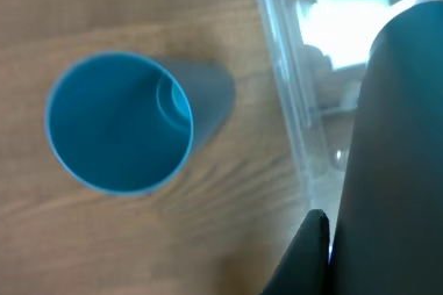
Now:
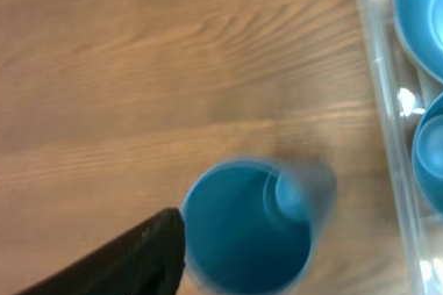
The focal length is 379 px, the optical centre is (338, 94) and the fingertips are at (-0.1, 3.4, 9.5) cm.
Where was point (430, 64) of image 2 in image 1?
out of view
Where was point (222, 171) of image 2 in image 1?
[93, 66]
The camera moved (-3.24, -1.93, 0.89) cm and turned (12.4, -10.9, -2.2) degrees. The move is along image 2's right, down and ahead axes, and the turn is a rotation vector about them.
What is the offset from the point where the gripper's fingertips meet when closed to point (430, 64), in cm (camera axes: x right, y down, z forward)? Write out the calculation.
In image 1: out of view, so can't triangulate
Estimated depth ≈ 33.9 cm
Right of the camera = (x - centre x) * depth / focal length = (430 - 338) * 33.9 / 379 = 8.2 cm
Down from the camera = (y - centre y) * depth / focal length = (64 - 94) * 33.9 / 379 = -2.7 cm
Offset = (right, down, depth) - fingertips = (8.2, -2.7, 33.9) - (-0.1, 3.4, 9.5) = (8.3, -6.1, 24.4) cm
Would the fingertips close on that exact spot? no
